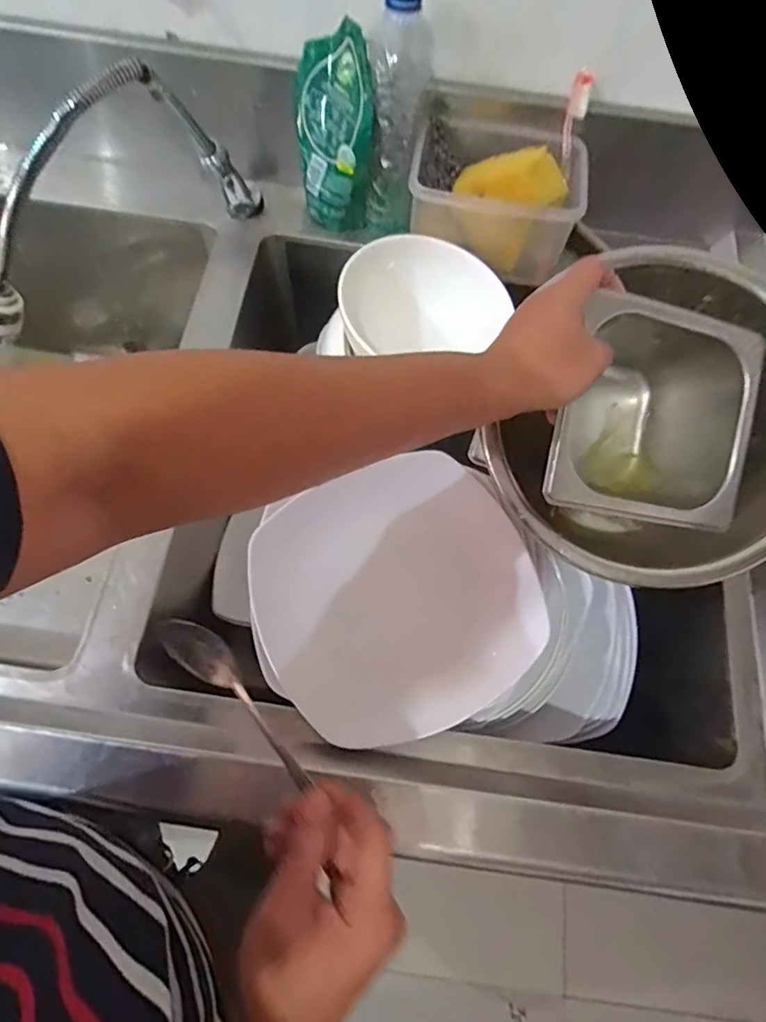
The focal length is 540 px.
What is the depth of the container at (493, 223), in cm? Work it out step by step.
Edges: (409, 173), (586, 213)
Actual size ~ 18.8 cm
Apparent size = sqrt((586 - 409)**2 + (213 - 173)**2) = 181 px
Depth = focal length * actual size / apparent size = 540 * 18.8 / 181 = 56.1 cm
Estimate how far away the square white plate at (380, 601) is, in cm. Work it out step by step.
Edges: (261, 656), (527, 549)
Actual size ~ 25.0 cm
Apparent size = sqrt((527 - 261)**2 + (656 - 549)**2) = 287 px
Depth = focal length * actual size / apparent size = 540 * 25.0 / 287 = 47.0 cm
